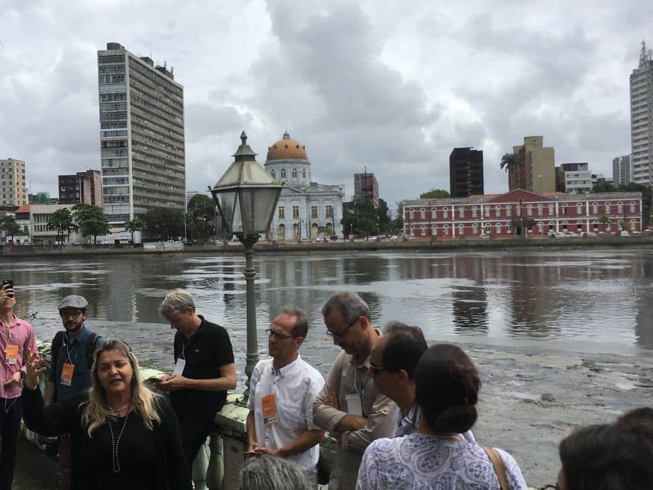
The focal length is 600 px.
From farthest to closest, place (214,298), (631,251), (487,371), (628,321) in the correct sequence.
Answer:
(631,251) > (214,298) > (628,321) > (487,371)

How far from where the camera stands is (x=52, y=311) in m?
18.6

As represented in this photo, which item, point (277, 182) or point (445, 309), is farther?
point (445, 309)

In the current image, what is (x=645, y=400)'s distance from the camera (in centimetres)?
783

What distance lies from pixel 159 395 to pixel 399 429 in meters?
1.22

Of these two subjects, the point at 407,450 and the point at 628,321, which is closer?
the point at 407,450

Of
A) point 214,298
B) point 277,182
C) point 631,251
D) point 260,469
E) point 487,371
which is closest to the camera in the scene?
point 260,469

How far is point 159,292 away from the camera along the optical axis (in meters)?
25.2

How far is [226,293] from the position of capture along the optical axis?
964 inches

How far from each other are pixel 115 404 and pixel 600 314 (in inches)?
662

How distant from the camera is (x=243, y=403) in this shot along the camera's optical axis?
4068 mm

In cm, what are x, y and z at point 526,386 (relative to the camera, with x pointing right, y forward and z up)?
(281, 855, -199)

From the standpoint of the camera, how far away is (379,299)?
21.6 m

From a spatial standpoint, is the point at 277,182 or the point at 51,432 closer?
the point at 51,432

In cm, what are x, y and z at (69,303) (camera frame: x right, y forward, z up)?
(-178, 407, -40)

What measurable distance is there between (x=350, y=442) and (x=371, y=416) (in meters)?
0.17

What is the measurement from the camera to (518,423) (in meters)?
6.83

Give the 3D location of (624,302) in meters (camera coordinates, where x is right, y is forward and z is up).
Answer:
(9.67, 19.85, -1.87)

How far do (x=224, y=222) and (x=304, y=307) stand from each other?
14502mm

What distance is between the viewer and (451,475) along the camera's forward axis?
1887mm

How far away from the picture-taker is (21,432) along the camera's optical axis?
5517mm

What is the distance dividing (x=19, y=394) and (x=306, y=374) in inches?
97.4

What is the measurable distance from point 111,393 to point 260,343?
924cm
